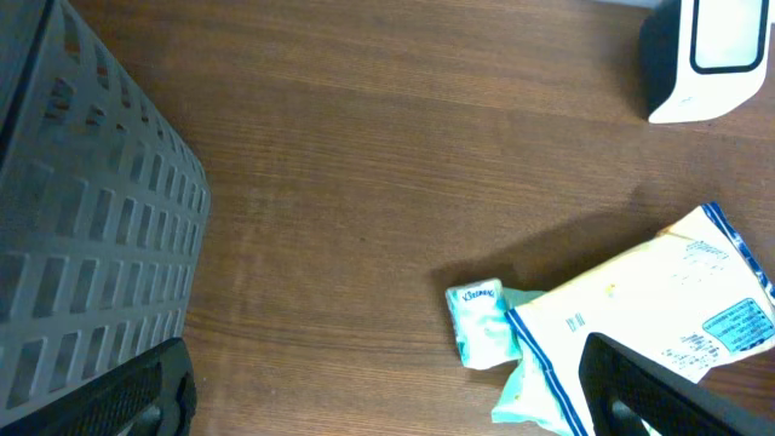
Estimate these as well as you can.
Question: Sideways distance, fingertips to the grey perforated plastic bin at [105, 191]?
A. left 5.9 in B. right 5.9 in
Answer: A. left 5.9 in

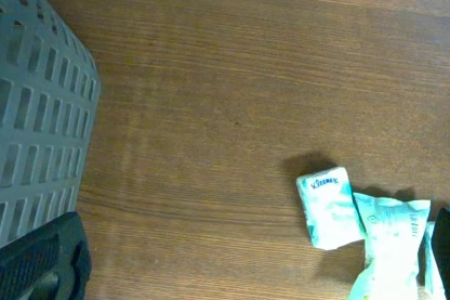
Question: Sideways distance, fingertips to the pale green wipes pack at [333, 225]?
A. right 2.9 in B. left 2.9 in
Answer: A. right 2.9 in

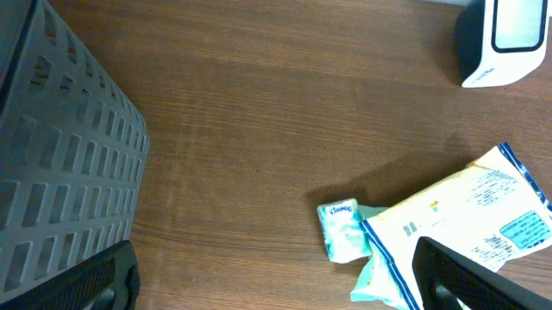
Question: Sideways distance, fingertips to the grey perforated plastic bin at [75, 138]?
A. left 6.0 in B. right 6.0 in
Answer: A. left 6.0 in

